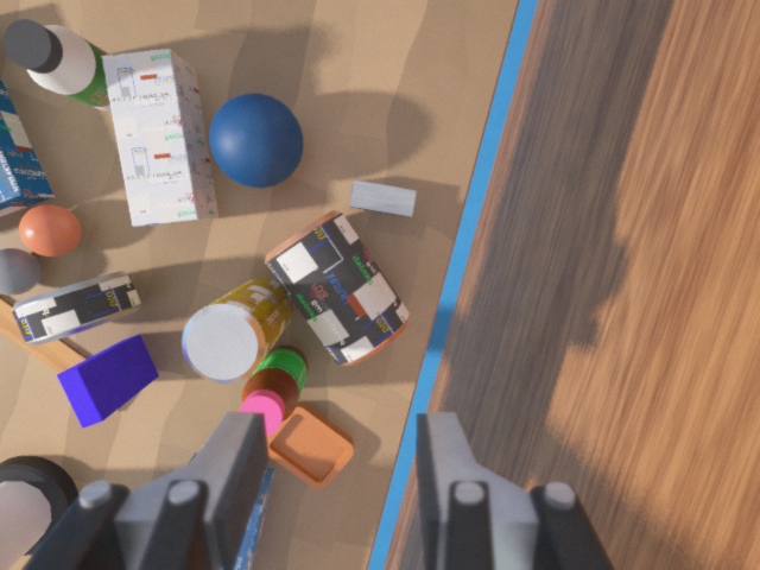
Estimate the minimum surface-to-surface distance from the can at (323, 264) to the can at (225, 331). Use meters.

approx. 0.006 m

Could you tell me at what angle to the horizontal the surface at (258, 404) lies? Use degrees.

approx. 0 deg

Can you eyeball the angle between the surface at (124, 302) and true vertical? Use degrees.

approx. 15 deg

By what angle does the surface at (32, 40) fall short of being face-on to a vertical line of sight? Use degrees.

approx. 0 deg

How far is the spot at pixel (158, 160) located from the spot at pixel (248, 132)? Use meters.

approx. 0.076 m

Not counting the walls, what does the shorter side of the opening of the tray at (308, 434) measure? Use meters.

approx. 0.043 m

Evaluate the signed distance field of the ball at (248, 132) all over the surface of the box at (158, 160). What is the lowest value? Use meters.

approx. 0.014 m

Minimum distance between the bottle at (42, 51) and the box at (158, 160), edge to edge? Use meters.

approx. 0.004 m

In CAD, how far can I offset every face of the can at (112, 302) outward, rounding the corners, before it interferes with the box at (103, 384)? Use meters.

approx. 0.022 m

